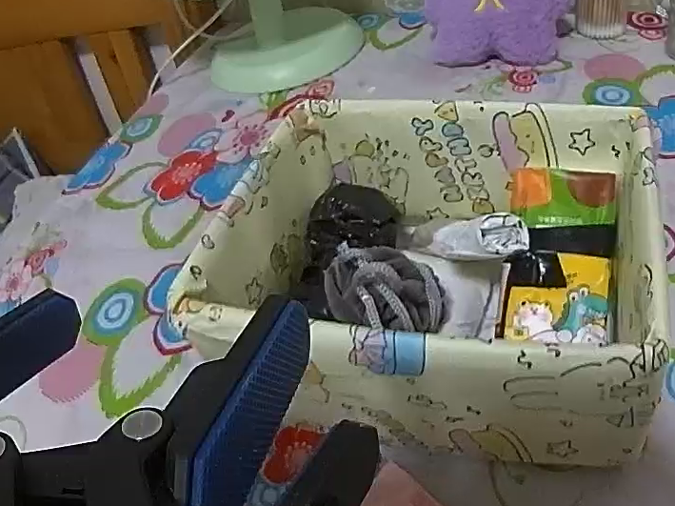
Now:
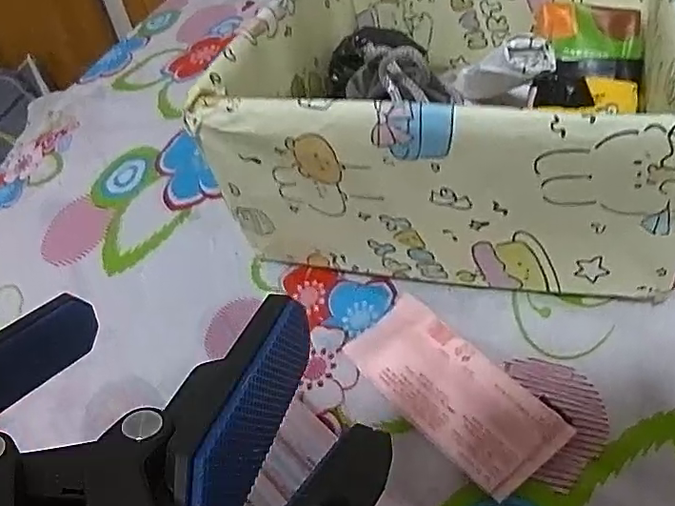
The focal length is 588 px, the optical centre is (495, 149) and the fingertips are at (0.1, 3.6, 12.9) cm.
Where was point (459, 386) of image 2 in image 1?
out of view
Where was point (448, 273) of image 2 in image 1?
[428, 446]
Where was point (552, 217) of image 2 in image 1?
[523, 417]
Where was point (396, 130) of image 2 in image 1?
[372, 355]
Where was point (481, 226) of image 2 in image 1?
[456, 419]
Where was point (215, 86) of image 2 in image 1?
[197, 281]
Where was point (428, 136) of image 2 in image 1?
[403, 361]
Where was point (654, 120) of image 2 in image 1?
[616, 352]
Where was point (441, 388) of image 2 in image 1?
out of view
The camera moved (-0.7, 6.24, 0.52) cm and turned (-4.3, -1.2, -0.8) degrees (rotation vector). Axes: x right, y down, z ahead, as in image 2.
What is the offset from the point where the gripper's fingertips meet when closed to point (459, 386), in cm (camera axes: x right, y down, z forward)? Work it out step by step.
Match in image 1: out of view, so can't triangulate
Depth by eye ≈ 20.8 cm
Right of the camera ≈ -1.4 cm
Down from the camera ≈ 8.9 cm
Offset = (right, down, depth) - fingertips = (-1.4, 8.9, 20.8) - (0.1, 3.6, 12.9) = (-1.5, 5.3, 7.9) cm
If I closed now, would that point be between the fingertips? no
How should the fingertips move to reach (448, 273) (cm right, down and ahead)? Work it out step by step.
Match in image 1: (428, 446)
Lens distortion: too large to triangulate
Depth by eye ≈ 24.2 cm
Right of the camera = (x - centre x) · depth / focal length = (448 - 495) · 24.2 / 588 = -1.9 cm
Down from the camera = (y - centre y) · depth / focal length = (273 - 149) · 24.2 / 588 = 5.1 cm
Offset = (right, down, depth) - fingertips = (-1.9, 5.1, 24.2) - (0.1, 3.6, 12.9) = (-2.0, 1.5, 11.3) cm
If I closed now, would that point be between the fingertips? no
